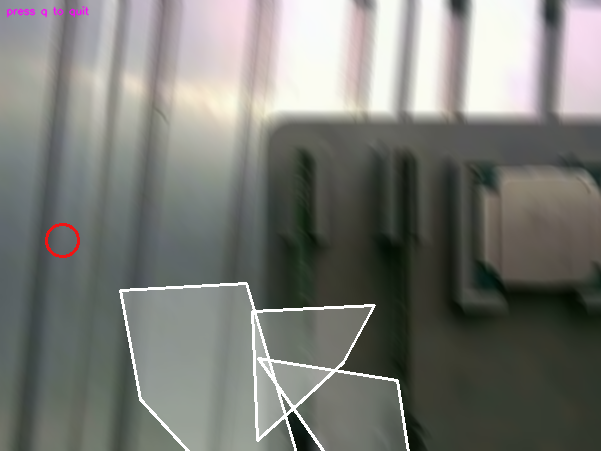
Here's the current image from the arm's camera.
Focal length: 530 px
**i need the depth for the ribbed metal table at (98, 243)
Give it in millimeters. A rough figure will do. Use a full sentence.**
The camera sees the ribbed metal table at (98, 243) at a depth of 213 mm.

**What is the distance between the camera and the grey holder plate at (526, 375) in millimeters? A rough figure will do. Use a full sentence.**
In this image, the depth of the grey holder plate at (526, 375) is roughly 201 mm.

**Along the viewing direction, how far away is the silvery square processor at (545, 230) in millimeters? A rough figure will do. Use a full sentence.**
Along the camera's viewing axis, the silvery square processor at (545, 230) is 191 mm out.

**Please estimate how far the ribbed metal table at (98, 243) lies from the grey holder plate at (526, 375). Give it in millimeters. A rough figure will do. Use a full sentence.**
The distance of the ribbed metal table at (98, 243) from the grey holder plate at (526, 375) is about 178 mm.

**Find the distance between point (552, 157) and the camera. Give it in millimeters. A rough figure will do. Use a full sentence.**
The distance between the lens and point (552, 157) is 206 mm.

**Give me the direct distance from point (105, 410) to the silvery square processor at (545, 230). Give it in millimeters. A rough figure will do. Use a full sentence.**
From point (105, 410) to the silvery square processor at (545, 230) it is 184 mm.

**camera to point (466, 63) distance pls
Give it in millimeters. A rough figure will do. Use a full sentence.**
From the viewpoint of this photo, point (466, 63) is 215 mm away.

